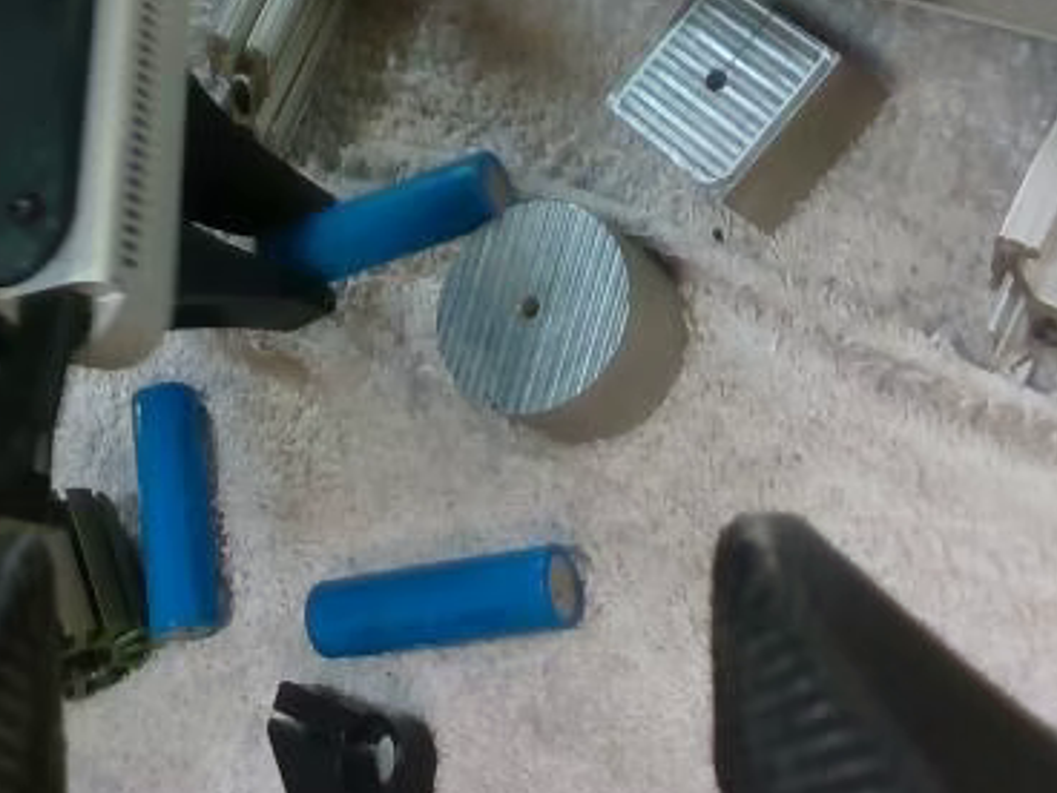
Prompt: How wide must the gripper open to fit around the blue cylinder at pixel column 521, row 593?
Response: 1.7 centimetres or so.

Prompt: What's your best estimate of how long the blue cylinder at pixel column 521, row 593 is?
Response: Roughly 6.6 centimetres at its longest.

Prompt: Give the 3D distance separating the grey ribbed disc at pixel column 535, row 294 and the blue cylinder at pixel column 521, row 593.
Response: About 6.5 centimetres, straight-line.

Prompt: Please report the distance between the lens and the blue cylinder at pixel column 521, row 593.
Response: It's roughly 37.9 centimetres from the lens.

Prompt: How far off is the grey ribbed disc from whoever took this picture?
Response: Approximately 38.8 centimetres.

